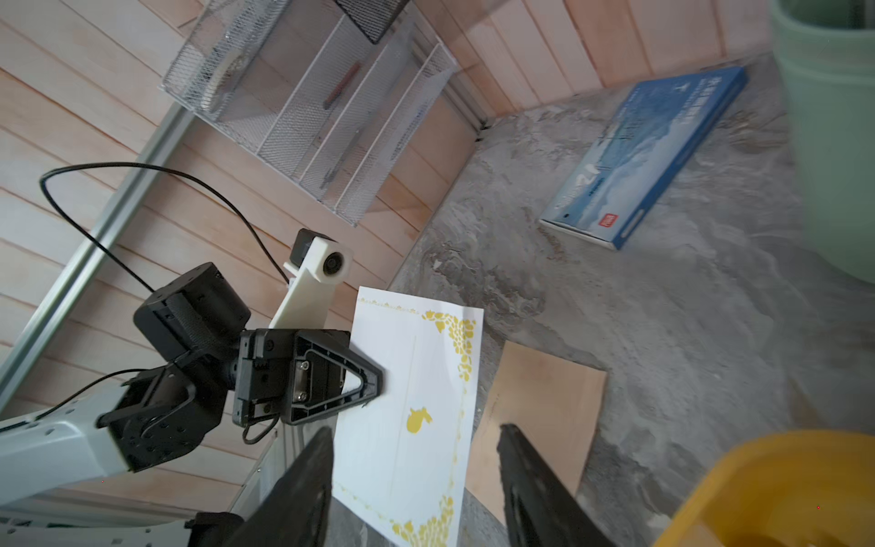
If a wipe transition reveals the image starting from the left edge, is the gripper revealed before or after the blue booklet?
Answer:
before
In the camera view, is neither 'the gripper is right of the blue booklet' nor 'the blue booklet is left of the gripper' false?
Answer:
no
